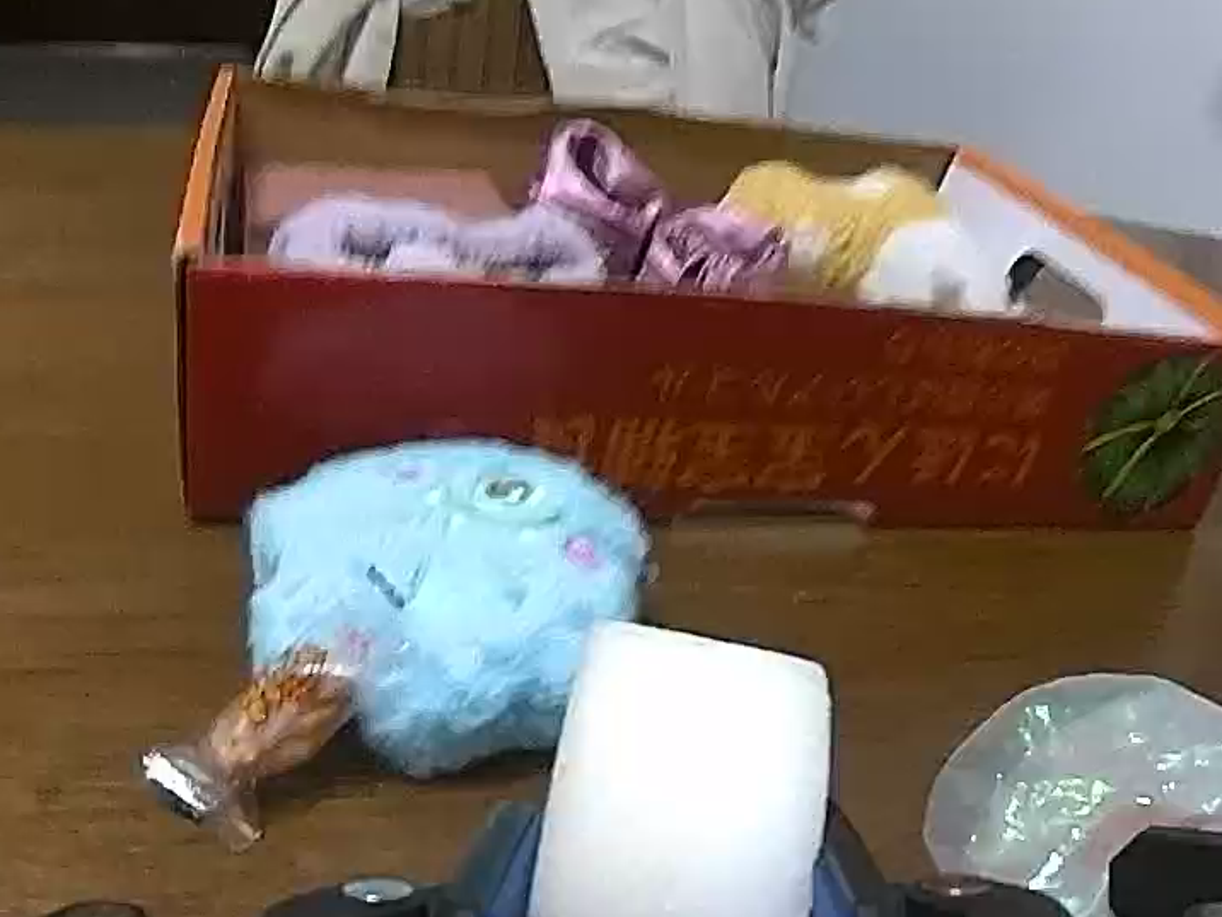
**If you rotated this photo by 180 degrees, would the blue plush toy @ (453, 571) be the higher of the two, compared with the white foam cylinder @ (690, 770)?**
No

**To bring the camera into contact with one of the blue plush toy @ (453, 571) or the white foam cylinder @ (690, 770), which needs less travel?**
The white foam cylinder

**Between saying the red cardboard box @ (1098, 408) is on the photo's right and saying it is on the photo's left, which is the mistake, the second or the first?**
The second

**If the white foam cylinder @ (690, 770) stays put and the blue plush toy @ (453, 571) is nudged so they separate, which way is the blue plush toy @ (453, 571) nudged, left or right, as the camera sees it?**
Left

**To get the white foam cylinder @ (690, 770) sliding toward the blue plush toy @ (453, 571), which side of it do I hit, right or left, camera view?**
Right

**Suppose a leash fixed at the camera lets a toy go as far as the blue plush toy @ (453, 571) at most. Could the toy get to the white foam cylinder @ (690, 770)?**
Yes

